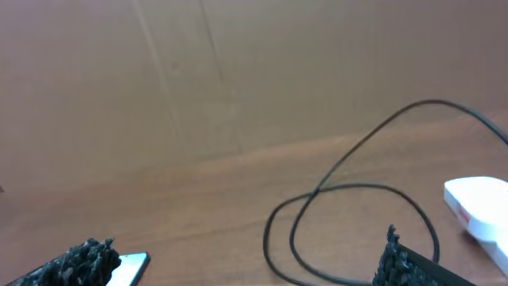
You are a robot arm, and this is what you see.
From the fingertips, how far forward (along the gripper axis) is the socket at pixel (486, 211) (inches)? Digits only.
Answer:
5.5
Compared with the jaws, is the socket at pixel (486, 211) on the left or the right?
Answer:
right
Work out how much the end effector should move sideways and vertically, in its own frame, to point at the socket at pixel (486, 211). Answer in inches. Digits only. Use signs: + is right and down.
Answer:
8.7, 3.3
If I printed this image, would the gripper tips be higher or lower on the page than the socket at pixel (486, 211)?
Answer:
lower
